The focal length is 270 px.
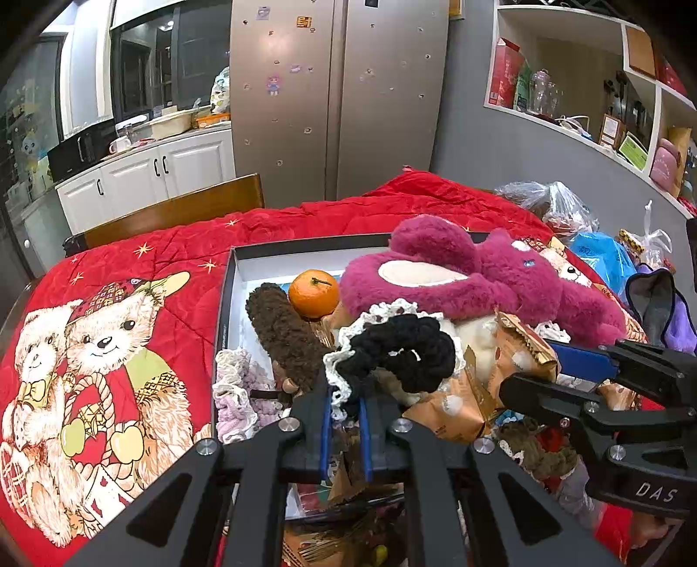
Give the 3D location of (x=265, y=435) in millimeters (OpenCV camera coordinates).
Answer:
(-24, 42, 74)

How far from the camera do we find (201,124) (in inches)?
45.09

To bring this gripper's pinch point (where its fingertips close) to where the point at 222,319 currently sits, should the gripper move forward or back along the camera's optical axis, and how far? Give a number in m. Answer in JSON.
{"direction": "forward", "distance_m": 0.040}

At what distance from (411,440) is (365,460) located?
0.049 ft

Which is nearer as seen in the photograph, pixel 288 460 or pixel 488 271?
pixel 288 460

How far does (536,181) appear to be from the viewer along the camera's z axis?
661mm

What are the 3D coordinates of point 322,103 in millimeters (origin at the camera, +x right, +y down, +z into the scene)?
(-81, -779, 845)

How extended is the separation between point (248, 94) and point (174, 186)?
79.2 cm

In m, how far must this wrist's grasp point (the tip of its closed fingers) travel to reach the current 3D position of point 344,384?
0.035

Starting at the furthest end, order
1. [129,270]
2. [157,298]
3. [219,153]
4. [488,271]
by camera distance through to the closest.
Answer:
[219,153]
[129,270]
[157,298]
[488,271]

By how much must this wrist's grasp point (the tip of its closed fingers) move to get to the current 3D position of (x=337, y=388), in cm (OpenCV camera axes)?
(-0.2, -0.2, -3.3)

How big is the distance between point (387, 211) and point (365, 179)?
86.1cm

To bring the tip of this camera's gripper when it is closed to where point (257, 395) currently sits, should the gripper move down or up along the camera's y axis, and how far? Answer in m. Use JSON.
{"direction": "down", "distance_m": 0.021}

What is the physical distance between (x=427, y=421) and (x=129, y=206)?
1.828m

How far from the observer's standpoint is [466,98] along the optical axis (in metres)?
0.811

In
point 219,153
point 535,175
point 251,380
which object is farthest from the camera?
point 219,153

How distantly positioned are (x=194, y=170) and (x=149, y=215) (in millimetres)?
1086

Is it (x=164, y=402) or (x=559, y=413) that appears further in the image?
(x=164, y=402)

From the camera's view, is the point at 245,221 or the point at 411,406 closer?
the point at 411,406

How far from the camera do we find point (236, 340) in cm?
18.3

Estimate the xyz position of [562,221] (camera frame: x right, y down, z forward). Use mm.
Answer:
(446, -161, 388)

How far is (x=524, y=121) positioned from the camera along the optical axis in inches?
23.75

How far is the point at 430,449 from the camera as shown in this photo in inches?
2.62

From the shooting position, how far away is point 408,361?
0.350ft

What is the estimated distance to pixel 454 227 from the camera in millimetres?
159

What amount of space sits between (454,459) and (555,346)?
106 mm

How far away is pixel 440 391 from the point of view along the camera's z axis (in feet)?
0.374
